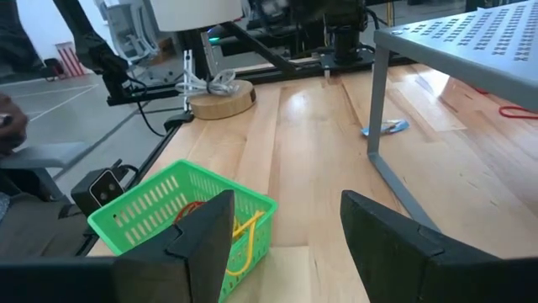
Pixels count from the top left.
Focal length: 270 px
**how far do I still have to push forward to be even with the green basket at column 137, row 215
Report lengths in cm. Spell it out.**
fifteen centimetres

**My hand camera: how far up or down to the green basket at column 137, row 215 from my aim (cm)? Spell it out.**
ten centimetres down

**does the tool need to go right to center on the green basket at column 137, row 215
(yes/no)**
no

